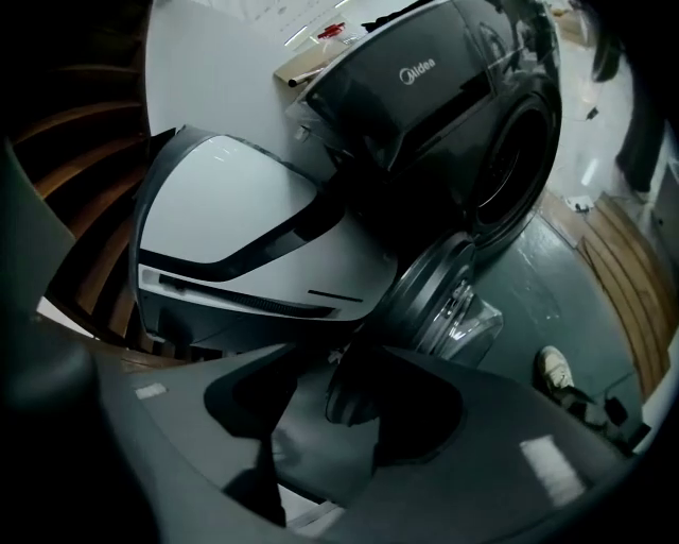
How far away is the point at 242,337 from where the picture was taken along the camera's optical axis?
0.46m

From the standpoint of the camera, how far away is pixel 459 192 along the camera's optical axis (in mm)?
221

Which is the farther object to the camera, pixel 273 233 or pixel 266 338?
pixel 266 338

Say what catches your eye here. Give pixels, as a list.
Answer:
- dark washing machine (457,118)
- round glass door (440,291)

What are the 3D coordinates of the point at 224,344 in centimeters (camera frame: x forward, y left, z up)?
(44.8, 38.6, -26.1)

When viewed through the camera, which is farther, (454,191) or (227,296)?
(227,296)

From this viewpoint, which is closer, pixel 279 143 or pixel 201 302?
pixel 201 302

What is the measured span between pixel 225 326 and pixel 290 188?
1.383 ft

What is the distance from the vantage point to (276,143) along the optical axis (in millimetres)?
1061

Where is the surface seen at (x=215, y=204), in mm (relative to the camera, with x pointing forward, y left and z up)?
(254, 235, 122)

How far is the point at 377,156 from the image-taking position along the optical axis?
6.33 inches

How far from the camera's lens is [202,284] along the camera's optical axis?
29.9cm

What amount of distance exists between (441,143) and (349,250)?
34.7 centimetres

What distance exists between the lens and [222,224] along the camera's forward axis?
27.5 centimetres

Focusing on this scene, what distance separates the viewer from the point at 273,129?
986 mm

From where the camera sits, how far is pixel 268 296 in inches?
15.74

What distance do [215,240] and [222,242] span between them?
0.01 m

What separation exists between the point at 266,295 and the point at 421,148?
1.419 feet
